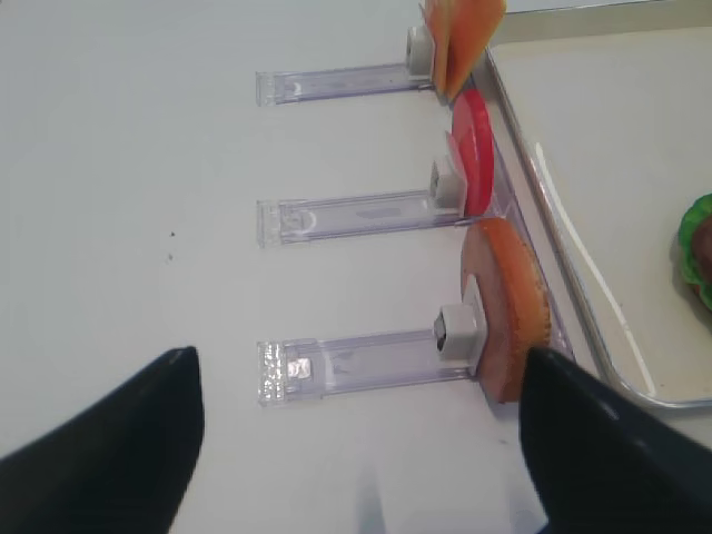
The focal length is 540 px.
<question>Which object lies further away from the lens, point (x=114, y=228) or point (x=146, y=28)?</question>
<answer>point (x=146, y=28)</answer>
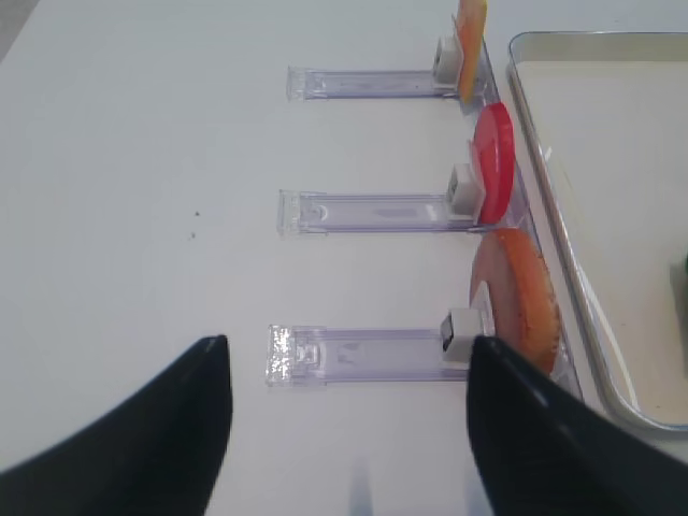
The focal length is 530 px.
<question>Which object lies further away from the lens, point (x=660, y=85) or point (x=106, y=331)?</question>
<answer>point (x=660, y=85)</answer>
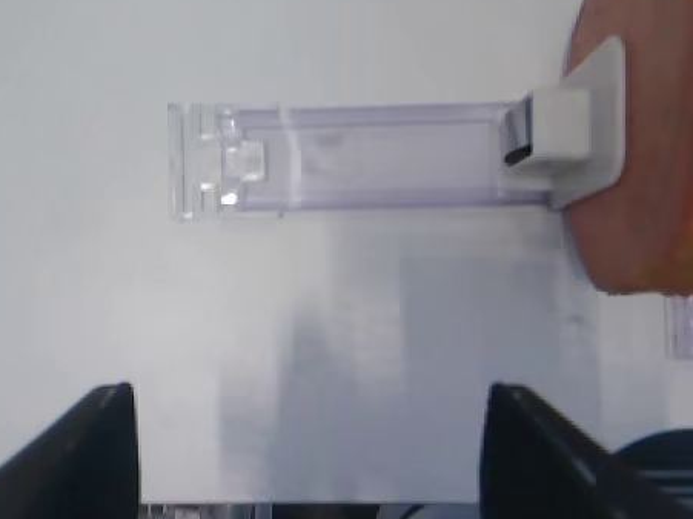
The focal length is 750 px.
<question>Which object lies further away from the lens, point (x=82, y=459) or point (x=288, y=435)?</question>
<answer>point (x=288, y=435)</answer>
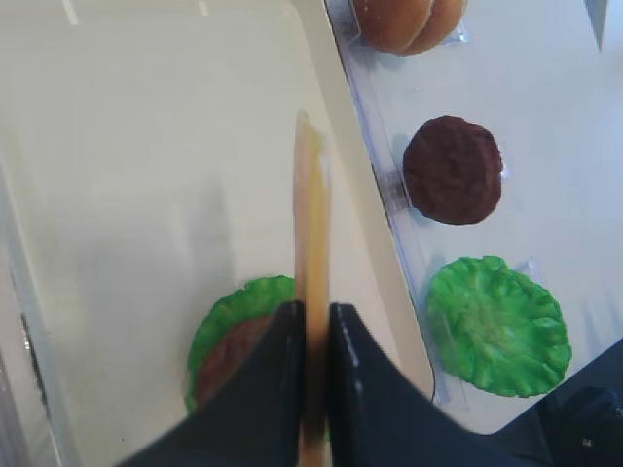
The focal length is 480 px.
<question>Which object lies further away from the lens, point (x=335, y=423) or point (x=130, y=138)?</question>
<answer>point (x=130, y=138)</answer>
